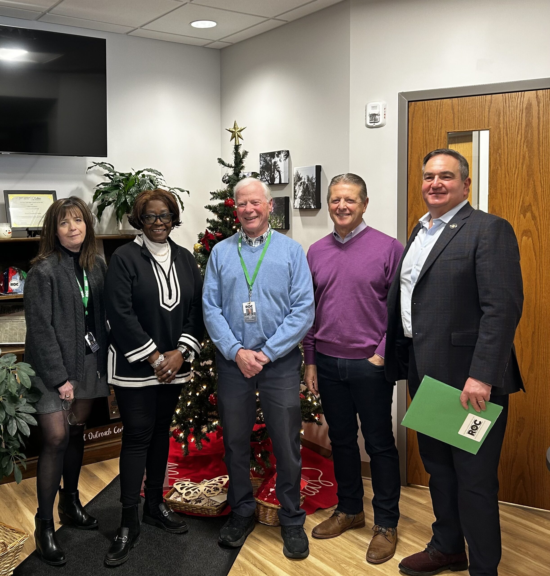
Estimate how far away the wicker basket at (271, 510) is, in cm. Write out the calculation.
Opposite edges: (255, 500), (305, 498)
Physical size ~ 24.1 cm
Size in pixels = sqrt((305 - 255)**2 + (500 - 498)**2) = 50 px
Focal length ~ 590 px
Depth = focal length * physical size / size in pixels = 590 * 24.1 / 50 = 284.4 cm
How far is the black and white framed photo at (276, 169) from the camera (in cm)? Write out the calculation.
Opposite edges: (274, 151), (274, 184)
Physical size ~ 23.1 cm
Size in pixels = 184 - 151 = 33 px
Depth = focal length * physical size / size in pixels = 590 * 23.1 / 33 = 413.0 cm
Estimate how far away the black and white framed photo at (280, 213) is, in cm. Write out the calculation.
Opposite edges: (278, 196), (279, 230)
Physical size ~ 23.2 cm
Size in pixels = sqrt((279 - 278)**2 + (230 - 196)**2) = 34 px
Depth = focal length * physical size / size in pixels = 590 * 23.2 / 34 = 402.6 cm
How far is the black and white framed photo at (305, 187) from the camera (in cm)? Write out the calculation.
Opposite edges: (307, 166), (306, 209)
Physical size ~ 28.1 cm
Size in pixels = sqrt((307 - 306)**2 + (209 - 166)**2) = 43 px
Depth = focal length * physical size / size in pixels = 590 * 28.1 / 43 = 385.6 cm
